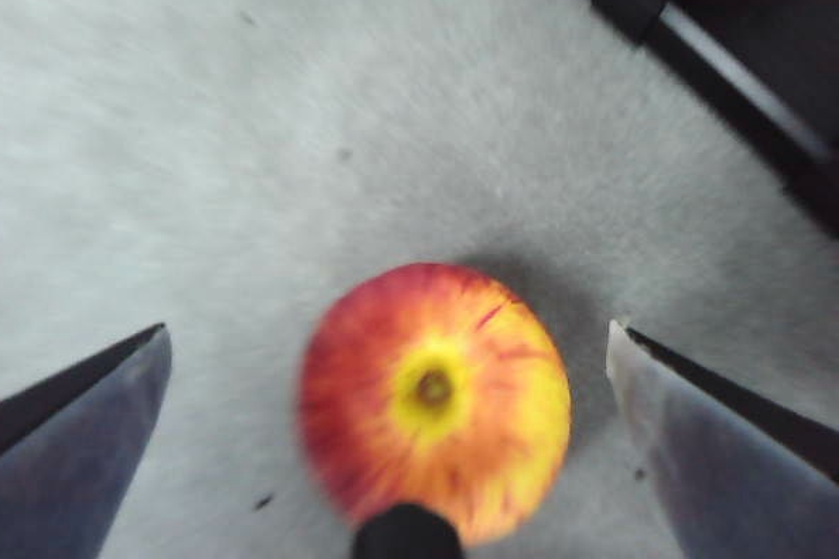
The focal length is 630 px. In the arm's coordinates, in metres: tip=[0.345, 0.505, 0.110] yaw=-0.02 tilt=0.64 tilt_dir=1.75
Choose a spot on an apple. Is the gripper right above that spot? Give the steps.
Apple: at (435, 386)
Where the gripper would land: (408, 346)
Gap right in the image ≈ 0.006 m
Gap up in the image ≈ -0.009 m
Image right, in the arm's axes = (cos(yaw), sin(yaw)) = (cos(-0.02), sin(-0.02)) = (1.000, -0.020)
Image up, in the arm's axes = (-sin(yaw), cos(yaw)) = (0.020, 1.000)
Move = gap right × image right + gap up × image up = 0.006 × (1.000, -0.020) + (-0.009) × (0.020, 1.000) = (0.006, -0.009) m
Target = tip + move = (0.345, 0.505) + (0.006, -0.009) = (0.351, 0.496) m
Length of the move = √(0.006² + (-0.009)²) = 0.011 m
Lined up (within 0.02 m)? 0.011 < 0.02, so yes
